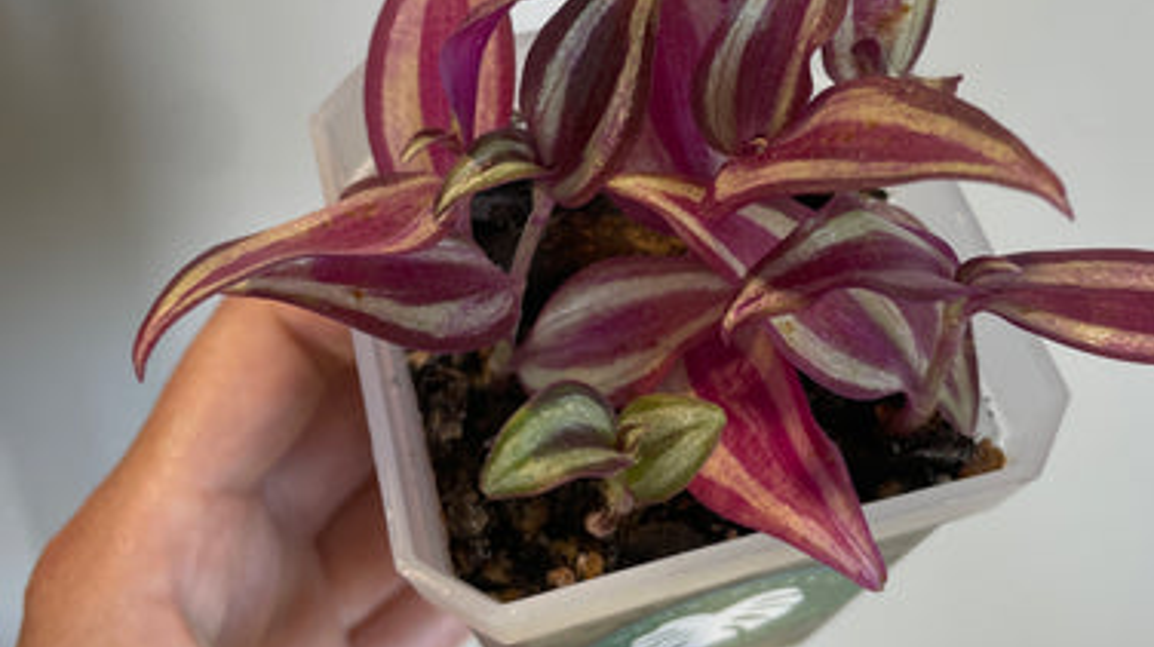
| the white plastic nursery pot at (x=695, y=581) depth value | 0.291 m |
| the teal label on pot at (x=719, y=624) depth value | 0.336 m |
